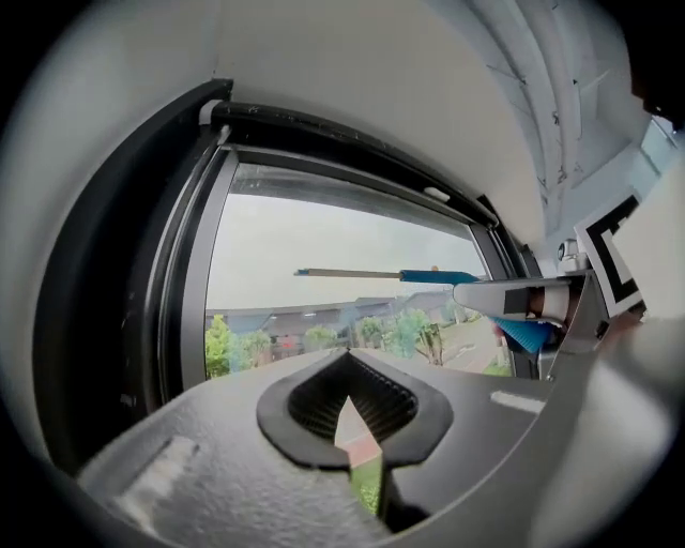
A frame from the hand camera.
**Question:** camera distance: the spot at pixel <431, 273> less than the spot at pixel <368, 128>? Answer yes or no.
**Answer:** Yes.

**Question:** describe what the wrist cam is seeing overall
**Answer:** Fisheye view facing a dark-framed window, with trees, a long low roofline and a pale sky outside. A grey gripper part with a black ribbed pad fills the bottom, and a thin tool with a blue section sticks out across the glass from the right. The surrounding walls are pale, and part of a black and white marker shows at the right edge.

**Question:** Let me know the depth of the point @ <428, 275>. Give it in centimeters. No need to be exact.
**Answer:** 18

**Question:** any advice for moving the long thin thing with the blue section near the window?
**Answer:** Keep a firm grip on it and move slowly so the protruding end doesn't knock the glass or the frame.

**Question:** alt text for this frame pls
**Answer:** Fisheye wrist-camera view of a gripper and a thin, part-blue tool in front of a window overlooking trees.

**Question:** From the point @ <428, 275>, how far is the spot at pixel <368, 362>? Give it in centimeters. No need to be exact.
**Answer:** 13

